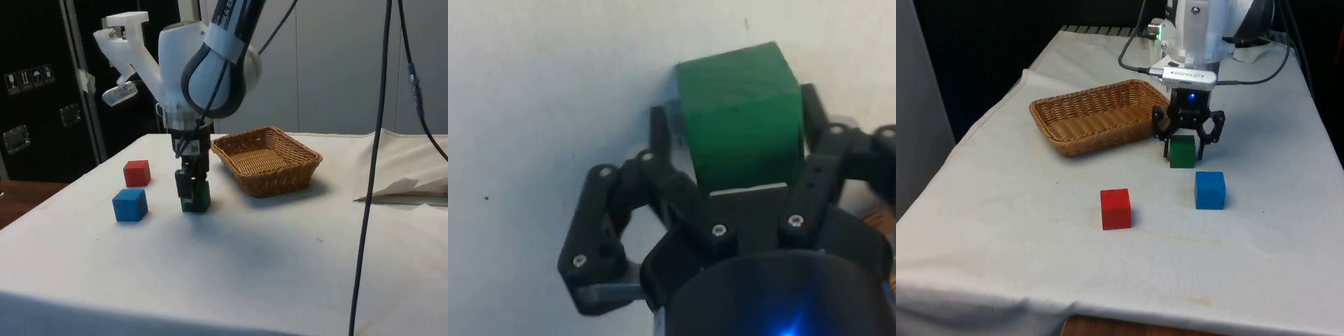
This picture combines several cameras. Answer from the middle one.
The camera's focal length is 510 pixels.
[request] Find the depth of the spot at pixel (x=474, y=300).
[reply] I'd estimate 33.8 cm.
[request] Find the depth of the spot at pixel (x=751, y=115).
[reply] I'd estimate 21.0 cm.
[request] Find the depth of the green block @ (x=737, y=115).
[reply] I'd estimate 21.0 cm.
